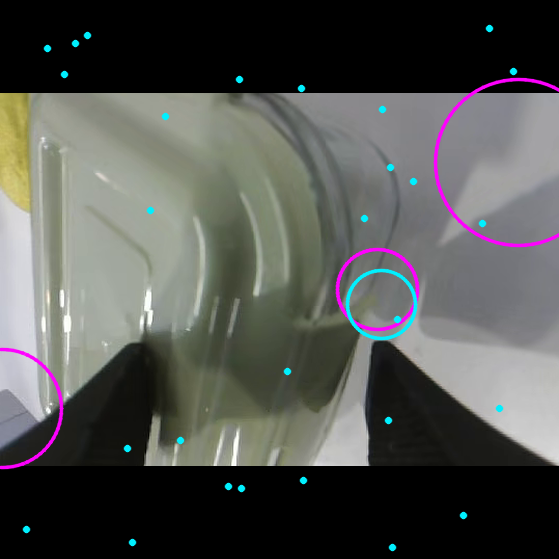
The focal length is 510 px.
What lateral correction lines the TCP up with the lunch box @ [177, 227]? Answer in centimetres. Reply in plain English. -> Best guess: 1.5 cm to the left.
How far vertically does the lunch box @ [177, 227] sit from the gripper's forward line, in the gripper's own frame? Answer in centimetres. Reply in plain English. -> Roughly 4.1 cm up.
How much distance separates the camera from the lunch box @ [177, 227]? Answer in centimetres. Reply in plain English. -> Depth: 9.4 cm.
